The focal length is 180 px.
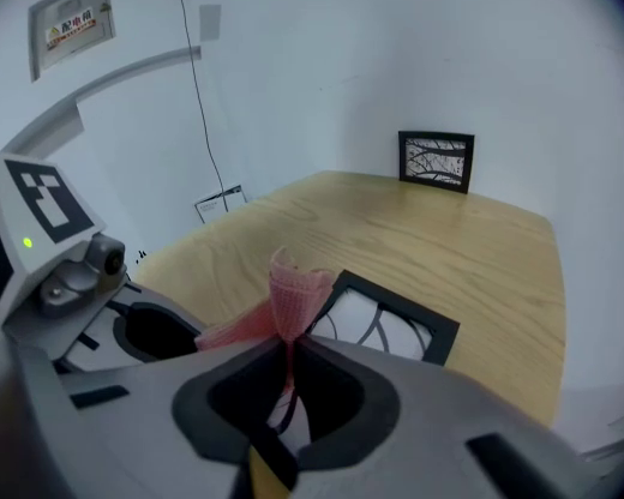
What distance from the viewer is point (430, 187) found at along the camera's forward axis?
1.081 feet

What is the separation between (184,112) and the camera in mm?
614

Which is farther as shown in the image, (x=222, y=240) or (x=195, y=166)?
(x=195, y=166)

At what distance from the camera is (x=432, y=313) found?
0.129 meters

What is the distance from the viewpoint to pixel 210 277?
22.6 centimetres

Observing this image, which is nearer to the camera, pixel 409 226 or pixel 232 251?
pixel 409 226

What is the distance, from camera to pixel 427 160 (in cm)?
31.3

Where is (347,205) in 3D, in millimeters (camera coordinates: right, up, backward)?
(66, 80, -326)

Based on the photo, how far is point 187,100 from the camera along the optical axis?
0.597m

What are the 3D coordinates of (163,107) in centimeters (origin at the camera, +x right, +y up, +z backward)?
(-67.6, 67.7, -54.3)

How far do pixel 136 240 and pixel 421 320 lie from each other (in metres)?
1.156

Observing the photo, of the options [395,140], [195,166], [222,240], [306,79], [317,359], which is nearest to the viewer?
[317,359]

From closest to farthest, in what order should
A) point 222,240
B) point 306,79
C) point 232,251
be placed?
point 232,251, point 222,240, point 306,79

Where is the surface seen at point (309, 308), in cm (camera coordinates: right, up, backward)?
(-0.1, -3.4, -10.2)

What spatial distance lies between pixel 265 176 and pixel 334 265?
0.778 meters

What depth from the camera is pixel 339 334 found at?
133mm

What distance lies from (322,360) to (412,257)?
6.55 inches

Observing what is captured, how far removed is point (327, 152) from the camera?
510 millimetres

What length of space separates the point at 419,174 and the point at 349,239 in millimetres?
246

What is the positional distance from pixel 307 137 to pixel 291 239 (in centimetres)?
43.0

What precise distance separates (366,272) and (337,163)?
41.7cm

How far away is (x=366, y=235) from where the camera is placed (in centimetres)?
24.3

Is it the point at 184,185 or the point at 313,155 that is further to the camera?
the point at 184,185
